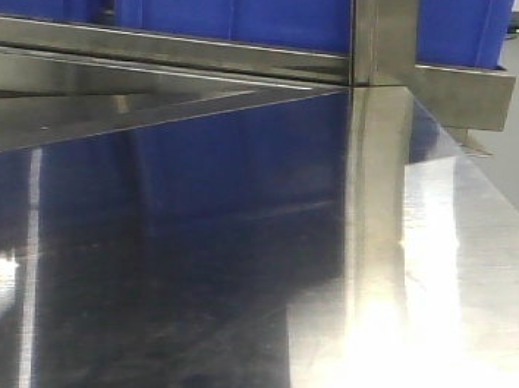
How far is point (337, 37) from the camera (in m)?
0.829
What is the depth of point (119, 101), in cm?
76.6
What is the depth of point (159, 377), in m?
0.311
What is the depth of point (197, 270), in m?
0.400
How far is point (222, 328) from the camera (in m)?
0.345
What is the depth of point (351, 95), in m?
0.797
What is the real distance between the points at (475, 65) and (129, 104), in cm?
40.1
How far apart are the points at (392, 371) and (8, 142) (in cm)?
64.0
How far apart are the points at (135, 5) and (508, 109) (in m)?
0.443
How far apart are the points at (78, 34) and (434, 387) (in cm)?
62.3
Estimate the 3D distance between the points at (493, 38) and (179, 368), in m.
0.669
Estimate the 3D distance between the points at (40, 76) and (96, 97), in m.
0.059
